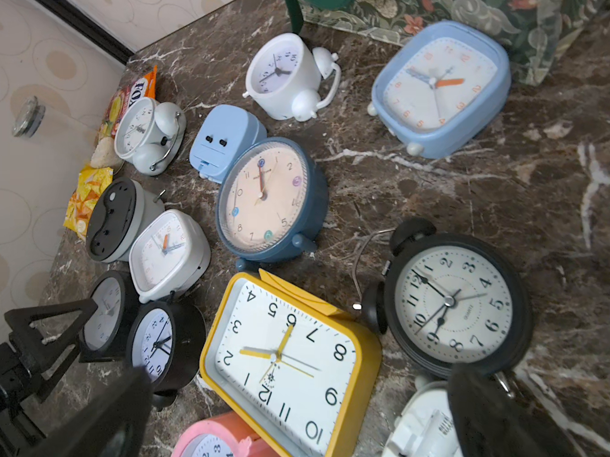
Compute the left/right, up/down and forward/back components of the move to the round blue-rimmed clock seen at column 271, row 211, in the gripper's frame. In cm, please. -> Measured from the fingertips in the tool frame, the round blue-rimmed clock seen at column 271, row 211 lies 2.9 cm to the left, 5.3 cm down and 21.2 cm forward.
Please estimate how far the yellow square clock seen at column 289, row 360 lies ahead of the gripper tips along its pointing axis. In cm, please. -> Still 10.9 cm.
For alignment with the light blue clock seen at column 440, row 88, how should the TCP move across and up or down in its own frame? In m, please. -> The in-plane displacement from the gripper axis to the light blue clock seen at column 440, row 88 amounts to 0.112 m to the right and 0.059 m up.
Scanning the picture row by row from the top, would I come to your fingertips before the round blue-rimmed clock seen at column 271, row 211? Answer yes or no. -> No.
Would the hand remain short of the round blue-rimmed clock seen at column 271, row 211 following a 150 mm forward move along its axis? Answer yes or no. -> Yes
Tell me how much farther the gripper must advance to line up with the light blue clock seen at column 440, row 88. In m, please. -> 0.196 m or so.
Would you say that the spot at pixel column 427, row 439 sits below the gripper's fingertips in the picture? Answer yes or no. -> Yes.
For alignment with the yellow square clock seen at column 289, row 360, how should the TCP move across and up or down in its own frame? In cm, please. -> To center the yellow square clock seen at column 289, row 360 on the tool axis, the gripper moves 0.8 cm to the left and 12.8 cm down.
